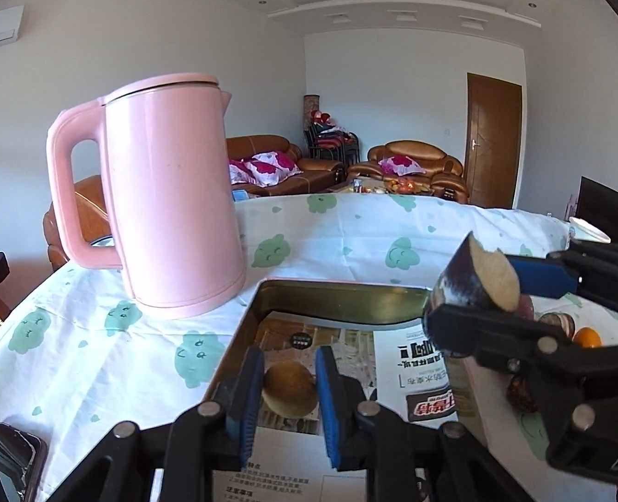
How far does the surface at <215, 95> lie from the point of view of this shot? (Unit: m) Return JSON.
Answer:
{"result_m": 0.225}
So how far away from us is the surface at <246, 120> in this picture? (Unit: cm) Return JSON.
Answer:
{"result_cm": 322.6}
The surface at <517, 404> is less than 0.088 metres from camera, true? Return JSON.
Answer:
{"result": false}
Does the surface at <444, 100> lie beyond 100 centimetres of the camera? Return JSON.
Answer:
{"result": true}
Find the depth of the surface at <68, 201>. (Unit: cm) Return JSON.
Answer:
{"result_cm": 18.4}
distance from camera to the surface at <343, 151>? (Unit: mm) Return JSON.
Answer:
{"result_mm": 3895}
